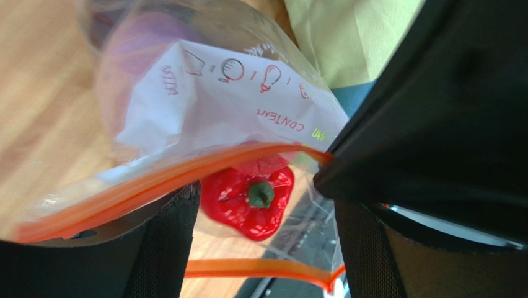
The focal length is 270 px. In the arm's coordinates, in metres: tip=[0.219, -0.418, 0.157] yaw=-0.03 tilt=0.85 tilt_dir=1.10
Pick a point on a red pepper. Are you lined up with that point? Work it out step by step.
Red pepper: pixel (251, 195)
Where the gripper would land if lowered straight down: (266, 184)
Offset right in the image ~ -0.008 m
Offset up in the image ~ -0.005 m
Image right, in the arm's axes = (cos(yaw), sin(yaw)) = (cos(-0.03), sin(-0.03)) = (1.000, -0.030)
Image up, in the arm's axes = (-sin(yaw), cos(yaw)) = (0.030, 1.000)
Move = offset right * image right + offset up * image up = -0.008 * (1.000, -0.030) + (-0.005) * (0.030, 1.000) = (-0.008, -0.005) m
New position = tip + move = (0.219, -0.418) + (-0.008, -0.005) = (0.211, -0.423) m
Distance to move = sqrt((-0.008)**2 + (-0.005)**2) = 0.009 m
Lined up (within 0.02 m)? 0.009 < 0.02, so yes
